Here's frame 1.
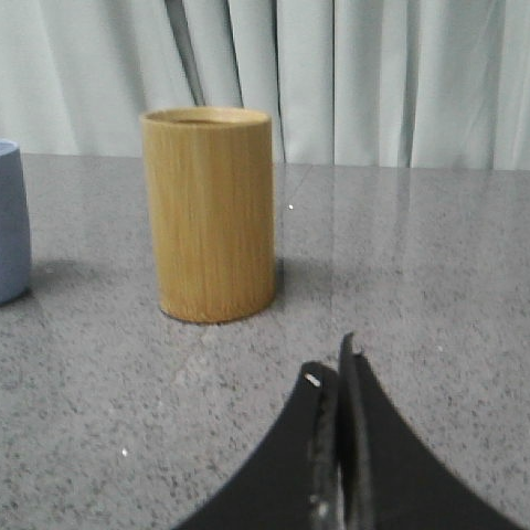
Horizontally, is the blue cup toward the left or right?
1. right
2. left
2
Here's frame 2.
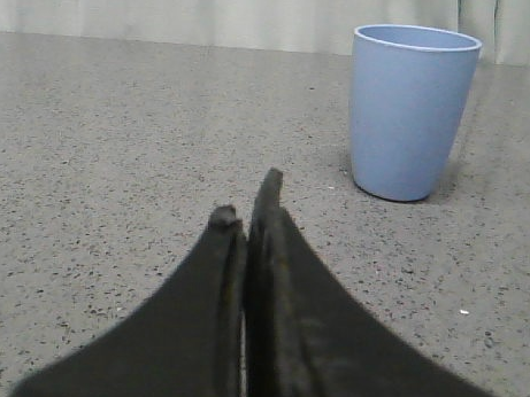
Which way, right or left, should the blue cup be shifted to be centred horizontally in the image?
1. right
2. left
2
